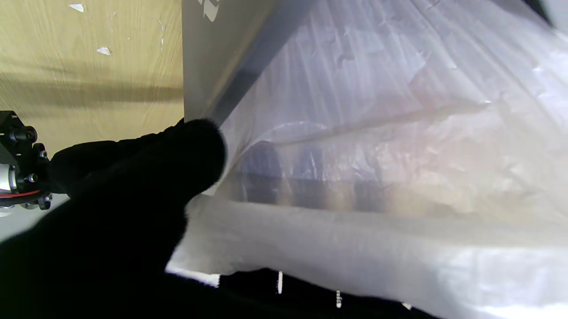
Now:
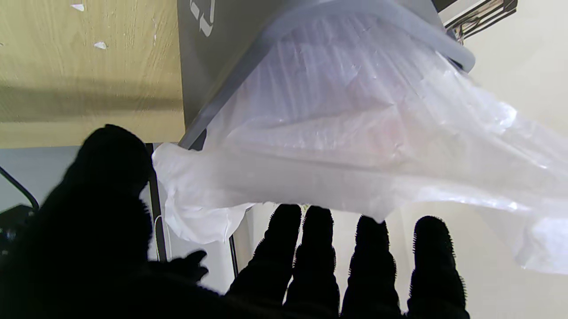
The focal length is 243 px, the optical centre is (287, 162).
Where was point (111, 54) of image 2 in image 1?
[116, 60]
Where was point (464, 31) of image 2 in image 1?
hidden
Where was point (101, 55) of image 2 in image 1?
[105, 61]
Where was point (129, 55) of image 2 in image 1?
[135, 61]
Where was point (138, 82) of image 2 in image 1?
[145, 91]
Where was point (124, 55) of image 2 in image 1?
[129, 61]
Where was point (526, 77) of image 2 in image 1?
out of view
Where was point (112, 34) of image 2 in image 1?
[115, 38]
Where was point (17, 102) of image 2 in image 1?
[20, 113]
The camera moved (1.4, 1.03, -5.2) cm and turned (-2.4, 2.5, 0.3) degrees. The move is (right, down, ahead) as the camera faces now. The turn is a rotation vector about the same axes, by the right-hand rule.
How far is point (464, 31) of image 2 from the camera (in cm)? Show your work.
In image 1: hidden, so can't triangulate
Estimated depth ≈ 38.4 cm
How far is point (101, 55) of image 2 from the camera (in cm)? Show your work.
In image 1: (105, 61)
Lens distortion: small
With the camera's turn undone = (105, 61) rotated by (2.4, -2.5, -0.3) degrees = (84, 46)
Parallax in x = 84 - 101 = -17 px
Pixels from centre = 84 - 287 = -203 px
Depth = (focal length · move right - pixels from centre · move ahead) / parallax = (243 · 1.4 - (-203) · (-5.2)) / (-17) = (340.2 - 1055.6) / (-17) = -715.4 / (-17) = 42.1 cm
